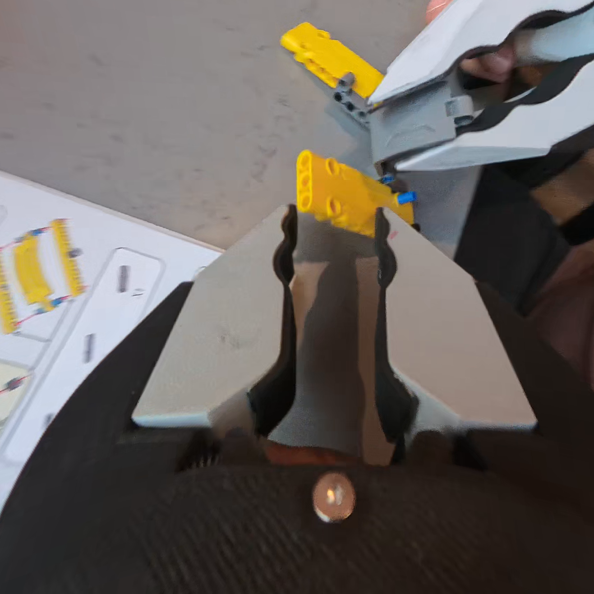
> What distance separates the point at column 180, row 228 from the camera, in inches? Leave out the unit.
6.0
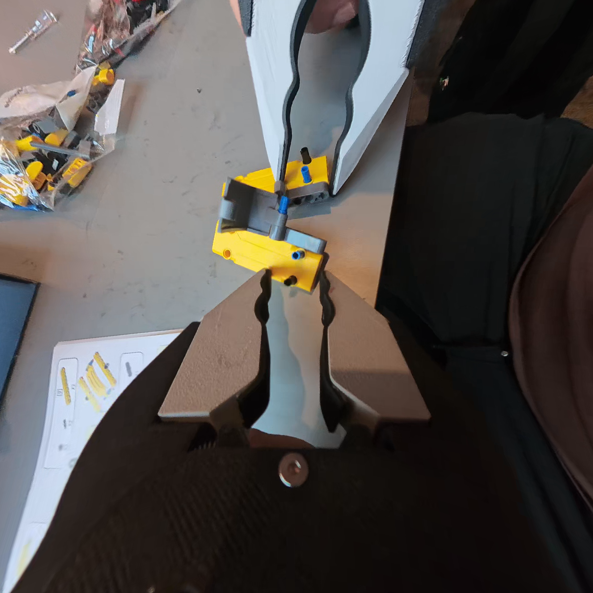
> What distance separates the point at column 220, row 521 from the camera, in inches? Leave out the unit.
1.7
